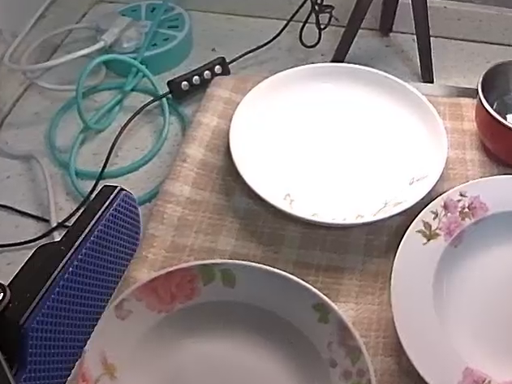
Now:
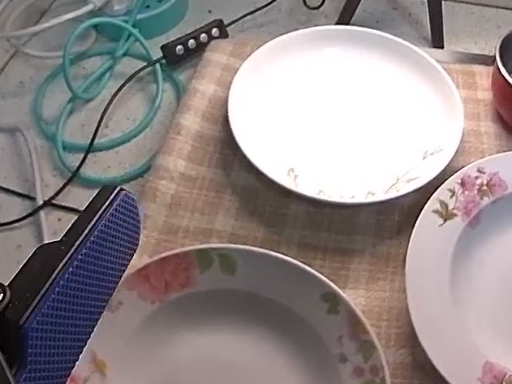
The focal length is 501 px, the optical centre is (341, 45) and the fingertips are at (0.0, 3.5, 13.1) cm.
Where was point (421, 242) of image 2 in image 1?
[406, 260]
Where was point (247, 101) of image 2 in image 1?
[246, 131]
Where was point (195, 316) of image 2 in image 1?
[198, 325]
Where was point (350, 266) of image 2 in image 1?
[341, 282]
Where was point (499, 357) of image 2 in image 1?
[479, 363]
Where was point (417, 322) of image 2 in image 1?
[402, 333]
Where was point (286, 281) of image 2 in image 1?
[281, 293]
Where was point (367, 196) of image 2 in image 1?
[357, 218]
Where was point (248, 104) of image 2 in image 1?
[247, 134]
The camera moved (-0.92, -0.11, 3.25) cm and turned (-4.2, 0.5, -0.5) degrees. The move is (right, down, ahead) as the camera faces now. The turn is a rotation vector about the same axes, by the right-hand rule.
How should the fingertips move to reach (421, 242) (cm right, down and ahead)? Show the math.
Same point in image 1: (406, 260)
Lens distortion: too large to triangulate
Depth ≈ 28.2 cm
Right of the camera ≈ 4.8 cm
Down from the camera ≈ 11.8 cm
Offset = (right, down, depth) - fingertips = (4.8, 11.8, 28.2) - (0.0, 3.5, 13.1) = (4.8, 8.3, 15.1) cm
Between the fingers? no
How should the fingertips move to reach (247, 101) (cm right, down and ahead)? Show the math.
Same point in image 1: (246, 131)
Lens distortion: small
Corrected for the turn = (246, 131) rotated by (4.2, -0.5, 0.5) degrees = (242, 93)
Parallax in y = 93 - 101 = -8 px, too small to triangulate
Depth ≈ 36.0 cm
Right of the camera ≈ -6.9 cm
Down from the camera ≈ 4.1 cm
Offset = (right, down, depth) - fingertips = (-6.9, 4.1, 36.0) - (0.0, 3.5, 13.1) = (-6.9, 0.6, 22.9) cm
Between the fingers? no
